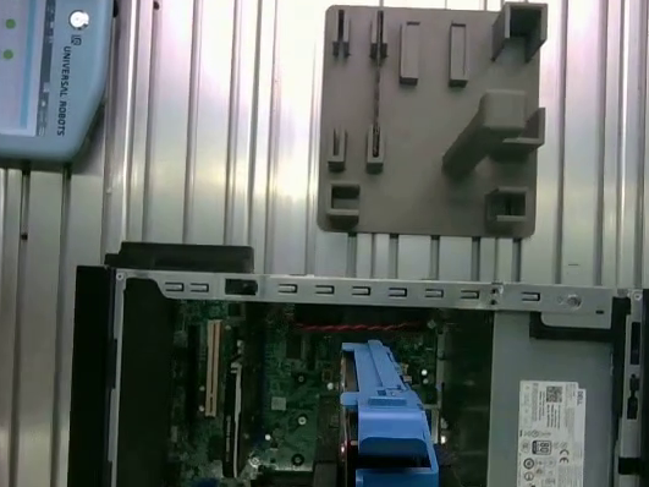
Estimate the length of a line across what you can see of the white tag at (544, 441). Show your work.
True size: about 4.2 cm
Edge pixels: (518, 441), (583, 443)
Size in pixels = sqrt((583 - 518)^2 + (443 - 441)^2) = 65 px
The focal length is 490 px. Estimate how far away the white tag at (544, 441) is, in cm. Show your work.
Distance = focal length * true size / size in pixels = 490 * 4.2 / 65 = 31.7 cm
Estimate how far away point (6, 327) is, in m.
0.466
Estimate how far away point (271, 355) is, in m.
0.448
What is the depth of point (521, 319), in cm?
30.8
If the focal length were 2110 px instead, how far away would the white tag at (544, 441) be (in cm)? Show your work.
Distance = focal length * true size / size in pixels = 2110 * 4.2 / 65 = 136.3 cm
